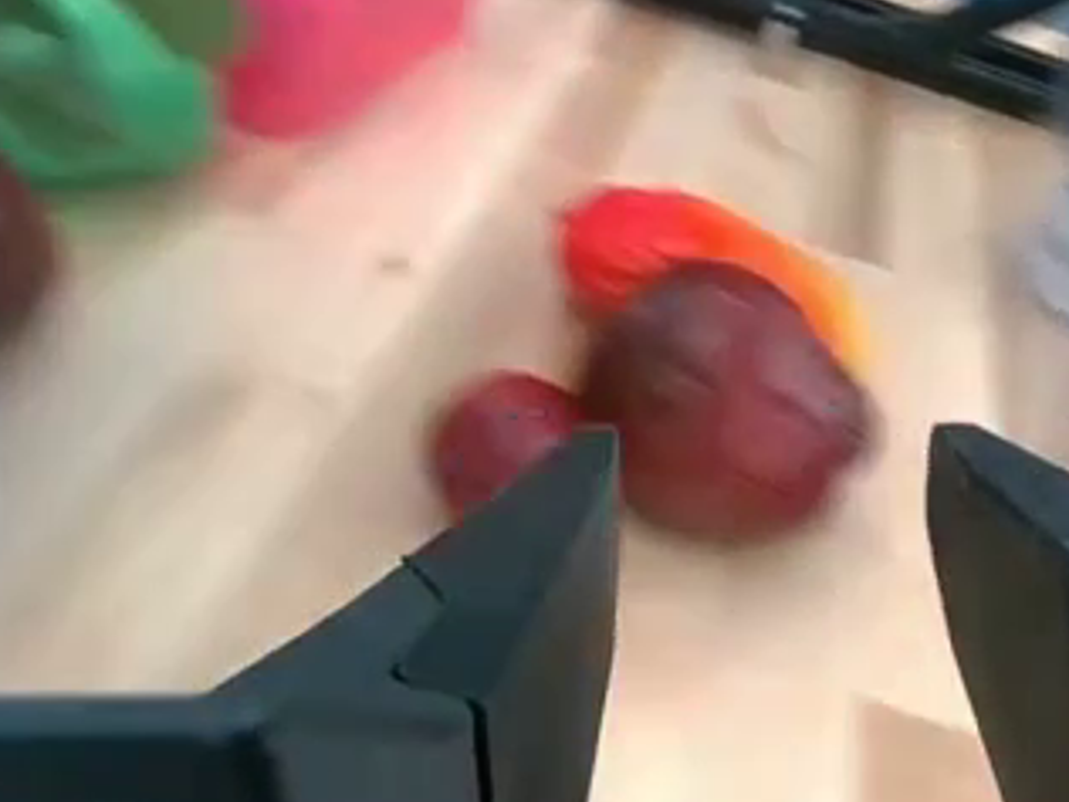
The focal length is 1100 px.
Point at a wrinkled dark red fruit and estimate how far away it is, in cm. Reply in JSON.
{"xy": [722, 387], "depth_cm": 30.7}
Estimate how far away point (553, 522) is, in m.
0.08
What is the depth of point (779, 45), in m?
0.65
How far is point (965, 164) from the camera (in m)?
0.60
